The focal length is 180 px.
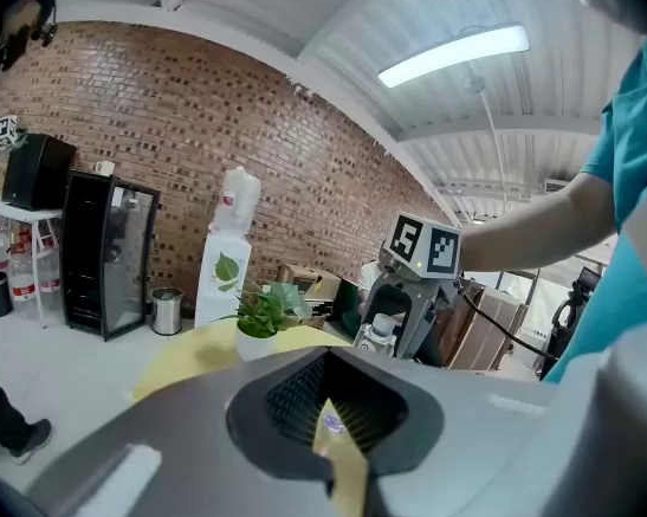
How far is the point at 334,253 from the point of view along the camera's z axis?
2501mm

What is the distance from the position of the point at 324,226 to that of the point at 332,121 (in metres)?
1.418

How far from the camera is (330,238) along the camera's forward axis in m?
2.407

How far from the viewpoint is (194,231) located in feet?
4.961

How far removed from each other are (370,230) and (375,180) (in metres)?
0.793

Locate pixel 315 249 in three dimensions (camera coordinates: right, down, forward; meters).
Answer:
(-0.108, -0.124, 2.313)

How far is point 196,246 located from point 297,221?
1.129 m

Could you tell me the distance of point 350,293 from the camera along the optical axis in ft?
7.398

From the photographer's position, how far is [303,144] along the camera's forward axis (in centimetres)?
190.4

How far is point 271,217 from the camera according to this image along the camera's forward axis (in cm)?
191.1

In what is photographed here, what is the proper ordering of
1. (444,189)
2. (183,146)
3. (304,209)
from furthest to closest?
1. (444,189)
2. (304,209)
3. (183,146)

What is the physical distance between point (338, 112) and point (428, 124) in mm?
1456

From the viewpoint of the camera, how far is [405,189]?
10.123 feet

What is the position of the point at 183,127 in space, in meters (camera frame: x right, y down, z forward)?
(-1.312, -1.248, 1.209)

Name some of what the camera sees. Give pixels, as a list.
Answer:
- bottle [382, 333]

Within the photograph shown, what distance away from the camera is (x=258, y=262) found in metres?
1.940

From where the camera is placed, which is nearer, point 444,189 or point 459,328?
point 459,328

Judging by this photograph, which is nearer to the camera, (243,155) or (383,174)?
(243,155)
